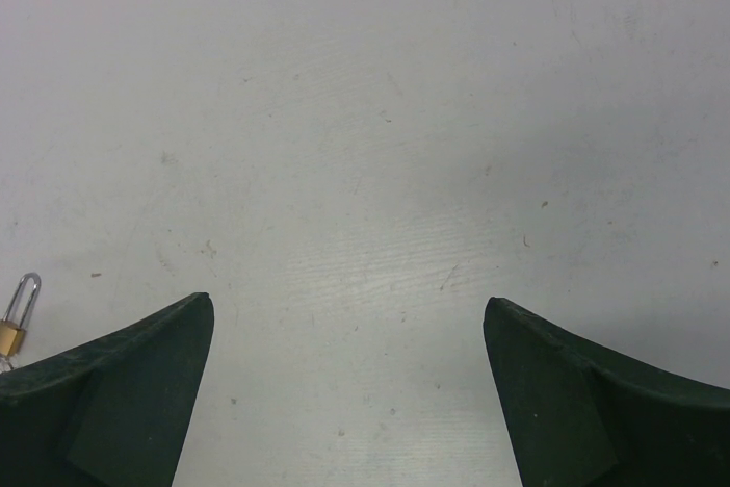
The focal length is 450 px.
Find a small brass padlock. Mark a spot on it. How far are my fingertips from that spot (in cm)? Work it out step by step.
Where the fingertips would meet: pixel (347, 304), depth ≈ 14.9 cm
Small brass padlock: pixel (8, 332), depth ≈ 43.4 cm
Ahead = object depth - fingertip depth = 43.4 - 14.9 = 28.5 cm
Right of the fingertips ≈ -33.5 cm
Down from the fingertips ≈ 6.3 cm
Distance = sqrt(ahead^2 + right^2 + down^2) = sqrt(28.5^2 + (-33.5)^2 + 6.3^2) = 44.4 cm
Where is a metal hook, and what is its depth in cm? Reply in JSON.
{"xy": [33, 276], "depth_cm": 44.5}
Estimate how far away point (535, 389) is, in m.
0.108
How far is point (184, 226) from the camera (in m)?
0.399
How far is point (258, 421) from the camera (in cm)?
35.8
